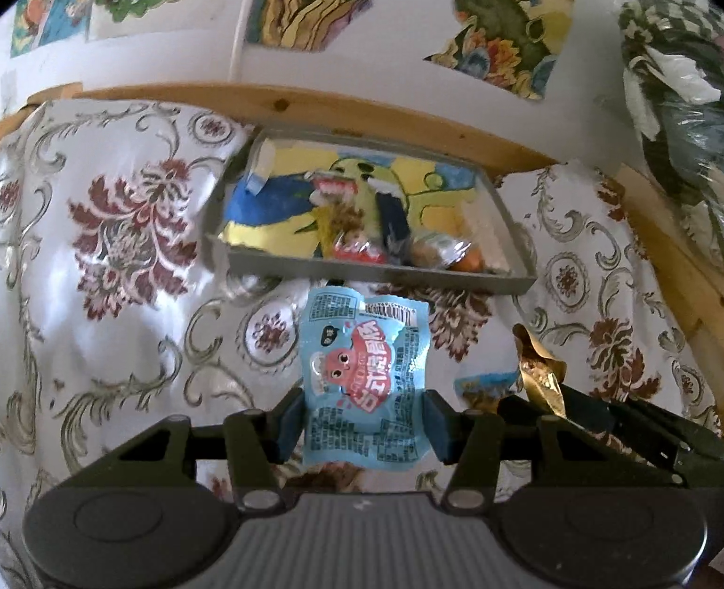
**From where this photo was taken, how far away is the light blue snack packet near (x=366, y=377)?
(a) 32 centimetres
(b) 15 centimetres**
b

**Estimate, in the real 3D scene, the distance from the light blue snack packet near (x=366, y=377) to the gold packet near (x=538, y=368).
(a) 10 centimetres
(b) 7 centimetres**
a

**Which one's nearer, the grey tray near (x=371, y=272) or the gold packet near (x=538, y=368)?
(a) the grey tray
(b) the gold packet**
b

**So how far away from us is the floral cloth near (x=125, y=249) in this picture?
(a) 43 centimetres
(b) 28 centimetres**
b

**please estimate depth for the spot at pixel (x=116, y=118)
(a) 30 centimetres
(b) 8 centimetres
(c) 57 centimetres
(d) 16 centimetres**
a

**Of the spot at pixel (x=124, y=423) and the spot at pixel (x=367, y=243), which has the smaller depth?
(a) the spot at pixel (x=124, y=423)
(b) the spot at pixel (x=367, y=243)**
a

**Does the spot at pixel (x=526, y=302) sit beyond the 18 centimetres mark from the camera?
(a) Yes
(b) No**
a

